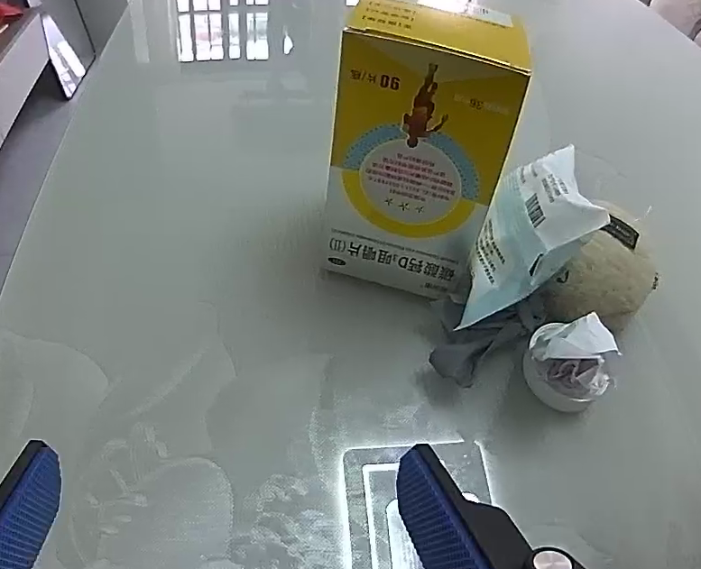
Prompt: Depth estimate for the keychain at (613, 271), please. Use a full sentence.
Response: Relative to the camera, the keychain at (613, 271) sits at a depth of 22.6 cm.

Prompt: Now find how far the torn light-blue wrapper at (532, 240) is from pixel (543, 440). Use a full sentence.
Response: The Euclidean distance from pixel (543, 440) to the torn light-blue wrapper at (532, 240) measures 7.9 cm.

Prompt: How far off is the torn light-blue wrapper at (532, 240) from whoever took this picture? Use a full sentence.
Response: The torn light-blue wrapper at (532, 240) lies at roughly 20.0 cm from the camera.

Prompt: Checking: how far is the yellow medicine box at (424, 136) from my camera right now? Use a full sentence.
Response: The yellow medicine box at (424, 136) appears at a camera distance of 18.9 cm.

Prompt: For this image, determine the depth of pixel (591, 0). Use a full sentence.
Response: From the viewpoint of this photo, pixel (591, 0) is 72.5 cm away.

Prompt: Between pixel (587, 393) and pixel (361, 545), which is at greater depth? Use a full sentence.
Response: Between pixel (587, 393) and pixel (361, 545), the object deeper in the scene is pixel (587, 393).

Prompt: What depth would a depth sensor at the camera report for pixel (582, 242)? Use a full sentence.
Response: The range from the camera to pixel (582, 242) is 20.0 cm.

